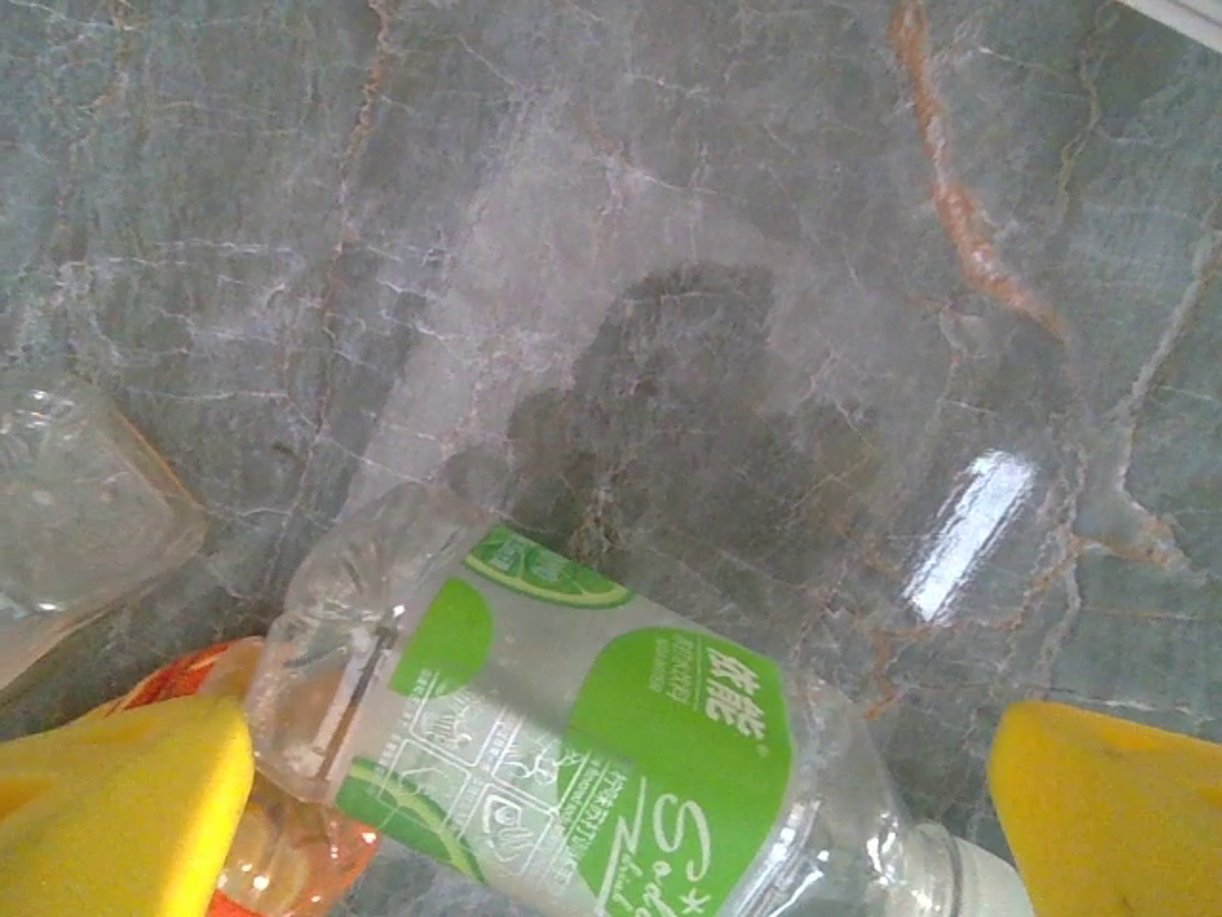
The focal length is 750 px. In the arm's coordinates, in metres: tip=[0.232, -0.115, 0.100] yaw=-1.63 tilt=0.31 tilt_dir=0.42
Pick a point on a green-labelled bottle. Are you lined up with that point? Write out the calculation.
Green-labelled bottle: pixel (631, 734)
Spot straight below the gripper: (673, 533)
Offset right in the picture ≈ -0.004 m
Offset up in the picture ≈ -0.020 m
Picture right, in the arm's axes = (cos(yaw), sin(yaw)) = (cos(-1.63), sin(-1.63)) = (-0.059, -0.998)
Picture up, in the arm's axes = (-sin(yaw), cos(yaw)) = (0.998, -0.059)
Move = offset right × picture right + offset up × picture up = -0.004 × (-0.059, -0.998) + (-0.020) × (0.998, -0.059) = (-0.020, 0.005) m
Goal = tip + move = (0.232, -0.115) + (-0.020, 0.005) = (0.212, -0.110) m
Distance to move = √((-0.020)² + 0.005²) = 0.021 m
Lined up (within 0.02 m)? 0.021 ≥ 0.02, so no
